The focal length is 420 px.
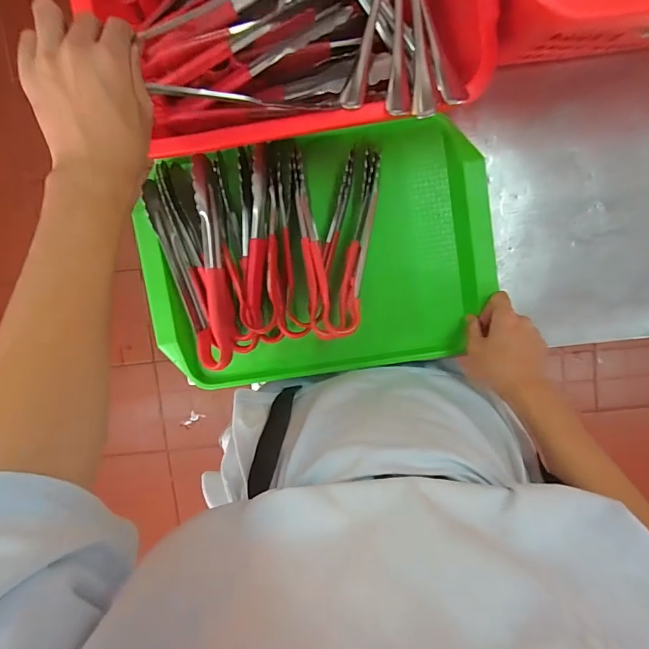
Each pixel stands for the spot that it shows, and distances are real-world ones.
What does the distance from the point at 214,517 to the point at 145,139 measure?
11.66 inches

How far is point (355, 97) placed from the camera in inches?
16.94

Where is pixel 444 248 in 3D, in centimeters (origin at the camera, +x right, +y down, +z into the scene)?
(15.1, -9.6, 52.9)

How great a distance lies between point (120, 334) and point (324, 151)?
107.8 centimetres

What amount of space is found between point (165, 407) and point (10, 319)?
118.9 cm

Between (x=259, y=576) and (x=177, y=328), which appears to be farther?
(x=177, y=328)

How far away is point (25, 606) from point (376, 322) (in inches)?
16.72

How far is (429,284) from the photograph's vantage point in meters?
0.537

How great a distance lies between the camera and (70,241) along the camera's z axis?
0.984ft

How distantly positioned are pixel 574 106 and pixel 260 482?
0.571 meters

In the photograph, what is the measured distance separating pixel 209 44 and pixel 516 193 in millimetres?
391

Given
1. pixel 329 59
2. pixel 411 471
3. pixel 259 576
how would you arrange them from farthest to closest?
pixel 329 59
pixel 411 471
pixel 259 576

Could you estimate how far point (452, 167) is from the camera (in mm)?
506

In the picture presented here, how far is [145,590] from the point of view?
9.25 inches

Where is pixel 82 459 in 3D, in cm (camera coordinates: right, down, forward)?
(-16.5, 9.2, 28.8)

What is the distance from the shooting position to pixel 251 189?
18.73 inches

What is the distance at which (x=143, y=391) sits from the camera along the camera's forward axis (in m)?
1.371

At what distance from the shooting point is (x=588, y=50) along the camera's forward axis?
459 millimetres

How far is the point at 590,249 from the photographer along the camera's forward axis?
560 millimetres

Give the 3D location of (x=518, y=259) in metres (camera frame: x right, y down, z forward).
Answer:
(0.252, -0.085, 0.548)

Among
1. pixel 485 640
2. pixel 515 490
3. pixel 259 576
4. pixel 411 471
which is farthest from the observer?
pixel 411 471

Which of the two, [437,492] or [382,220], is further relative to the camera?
[382,220]

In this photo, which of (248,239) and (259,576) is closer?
(259,576)
